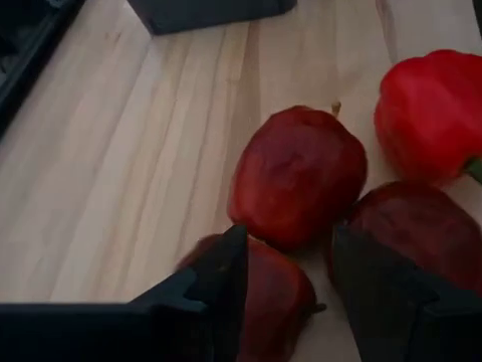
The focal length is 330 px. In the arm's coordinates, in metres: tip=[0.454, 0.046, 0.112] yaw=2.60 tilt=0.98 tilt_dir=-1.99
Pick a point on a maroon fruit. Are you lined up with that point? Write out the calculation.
Maroon fruit: at (297, 176)
Going straight down, the gripper lands at: (309, 294)
Offset right in the picture ≈ 0.000 m
Offset up in the picture ≈ 0.050 m
Picture right, in the arm's axes = (cos(yaw), sin(yaw)) = (cos(2.60), sin(2.60)) = (-0.857, 0.516)
Picture up, in the arm's axes = (-sin(yaw), cos(yaw)) = (-0.516, -0.857)
Move = offset right × picture right + offset up × picture up = 0.000 × (-0.857, 0.516) + 0.050 × (-0.516, -0.857) = (-0.026, -0.043) m
Goal = tip + move = (0.454, 0.046) + (-0.026, -0.043) = (0.428, 0.003) m
Length of the move = √((-0.026)² + (-0.043)²) = 0.050 m
Lined up (within 0.02 m)? 0.050 ≥ 0.02, so no
